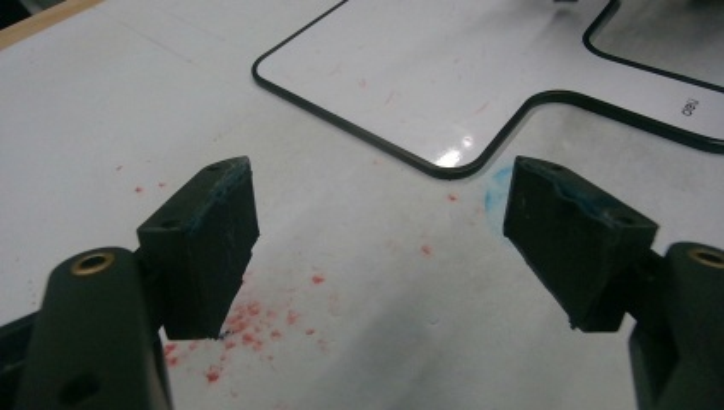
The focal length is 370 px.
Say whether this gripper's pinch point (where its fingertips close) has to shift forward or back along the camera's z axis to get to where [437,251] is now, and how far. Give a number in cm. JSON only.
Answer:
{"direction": "forward", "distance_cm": 4.4}

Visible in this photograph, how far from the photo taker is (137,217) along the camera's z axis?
179 millimetres

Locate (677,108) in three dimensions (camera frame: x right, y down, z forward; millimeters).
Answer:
(152, -47, 178)

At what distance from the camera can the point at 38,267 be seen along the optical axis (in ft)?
0.549

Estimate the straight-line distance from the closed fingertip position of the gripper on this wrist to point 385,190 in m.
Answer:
0.065

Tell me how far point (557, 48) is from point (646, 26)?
0.202ft

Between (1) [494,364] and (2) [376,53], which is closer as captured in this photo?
(1) [494,364]

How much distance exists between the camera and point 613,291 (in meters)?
0.077

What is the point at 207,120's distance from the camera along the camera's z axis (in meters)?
0.215

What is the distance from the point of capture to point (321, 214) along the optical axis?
16.9cm

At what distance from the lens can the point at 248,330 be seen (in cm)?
14.1

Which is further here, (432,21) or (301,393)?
(432,21)

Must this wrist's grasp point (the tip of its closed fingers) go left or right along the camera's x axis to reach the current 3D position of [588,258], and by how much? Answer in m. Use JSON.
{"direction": "right", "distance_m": 0.044}

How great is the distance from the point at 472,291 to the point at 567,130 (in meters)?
0.100

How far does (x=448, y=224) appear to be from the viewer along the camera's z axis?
0.159 meters

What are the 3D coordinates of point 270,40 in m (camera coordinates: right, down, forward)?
(-0.064, -0.116, 0.258)

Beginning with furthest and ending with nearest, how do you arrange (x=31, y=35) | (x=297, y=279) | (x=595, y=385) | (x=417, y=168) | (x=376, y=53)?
(x=31, y=35) > (x=376, y=53) > (x=417, y=168) > (x=297, y=279) > (x=595, y=385)

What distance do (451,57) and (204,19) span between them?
0.198 metres

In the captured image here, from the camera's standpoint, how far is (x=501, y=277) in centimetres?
14.3

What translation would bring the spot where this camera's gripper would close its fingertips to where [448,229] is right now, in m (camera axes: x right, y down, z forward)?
(0.032, 0.015, 0.050)

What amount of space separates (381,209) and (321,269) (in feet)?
0.124

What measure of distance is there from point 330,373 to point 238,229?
65 millimetres

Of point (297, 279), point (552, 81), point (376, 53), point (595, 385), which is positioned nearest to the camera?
point (595, 385)

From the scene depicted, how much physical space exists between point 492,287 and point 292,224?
8.8 centimetres

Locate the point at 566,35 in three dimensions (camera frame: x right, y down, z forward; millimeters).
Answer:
(122, -102, 220)

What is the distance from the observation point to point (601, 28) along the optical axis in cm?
22.6

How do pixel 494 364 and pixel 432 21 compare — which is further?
pixel 432 21
